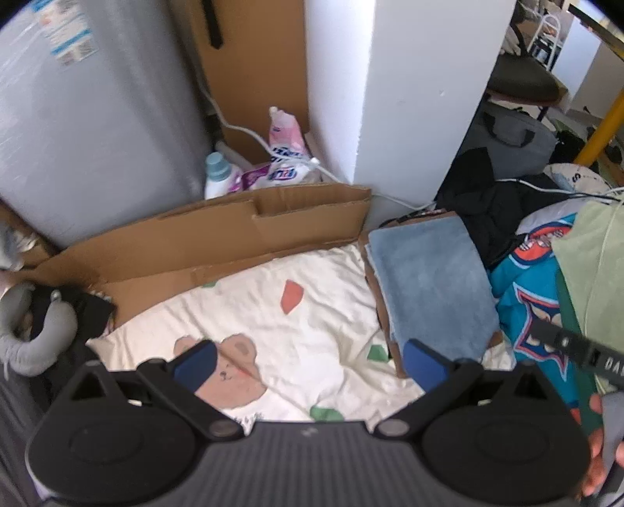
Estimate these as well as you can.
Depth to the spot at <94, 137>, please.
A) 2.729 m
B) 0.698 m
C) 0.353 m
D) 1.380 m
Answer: C
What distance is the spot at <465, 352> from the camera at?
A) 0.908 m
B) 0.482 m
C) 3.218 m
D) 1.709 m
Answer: B
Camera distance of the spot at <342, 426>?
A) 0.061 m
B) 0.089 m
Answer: A
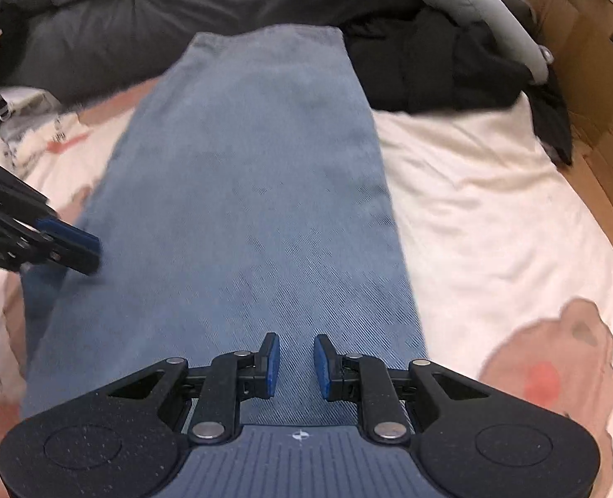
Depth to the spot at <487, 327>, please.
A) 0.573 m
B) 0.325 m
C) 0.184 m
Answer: C
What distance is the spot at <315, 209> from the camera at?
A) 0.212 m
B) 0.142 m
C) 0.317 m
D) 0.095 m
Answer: A
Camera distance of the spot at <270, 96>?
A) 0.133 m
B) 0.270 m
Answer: B
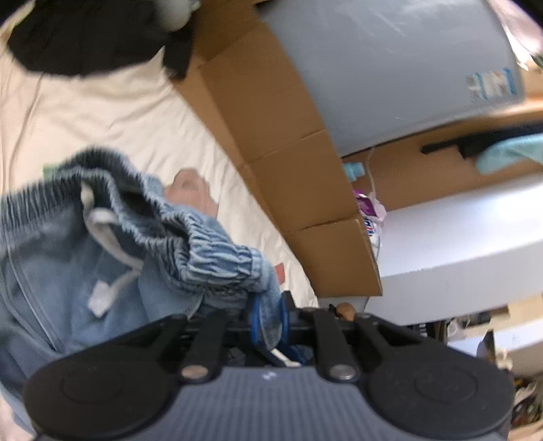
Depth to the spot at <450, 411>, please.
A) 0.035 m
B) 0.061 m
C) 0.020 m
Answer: A
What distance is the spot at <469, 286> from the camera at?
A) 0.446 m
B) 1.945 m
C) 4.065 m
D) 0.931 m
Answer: A
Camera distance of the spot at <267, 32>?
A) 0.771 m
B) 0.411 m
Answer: B
